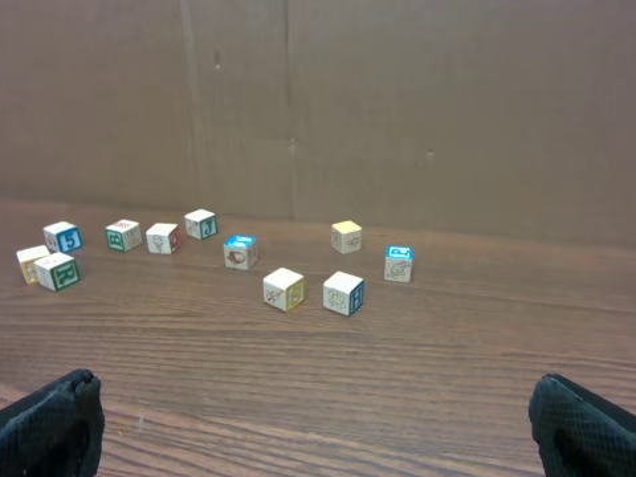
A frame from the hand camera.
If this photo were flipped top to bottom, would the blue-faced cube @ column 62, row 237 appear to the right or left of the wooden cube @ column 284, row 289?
Left
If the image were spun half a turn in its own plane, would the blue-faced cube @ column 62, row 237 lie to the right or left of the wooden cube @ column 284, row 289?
Right
